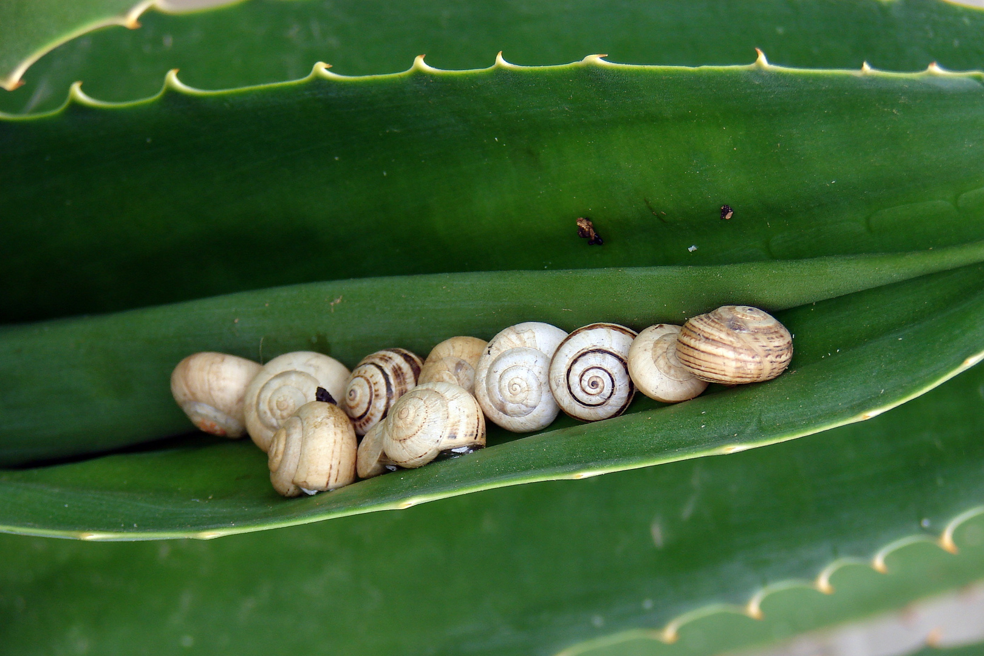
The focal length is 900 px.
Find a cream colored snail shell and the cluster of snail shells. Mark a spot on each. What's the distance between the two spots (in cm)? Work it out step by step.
Cream colored snail shell: at (734, 345), depth ~ 13.3 cm
Cluster of snail shells: at (461, 390), depth ~ 15.1 cm
Difference across the image ~ 4.2 cm
Depth difference = 15.1 - 13.3 = 1.8 cm
Total distance = sqrt(difference across the image**2 + depth difference**2) = sqrt(4.2**2 + 1.8**2) = 4.6 cm
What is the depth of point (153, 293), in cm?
18.7
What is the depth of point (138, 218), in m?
0.177
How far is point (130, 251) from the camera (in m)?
0.182
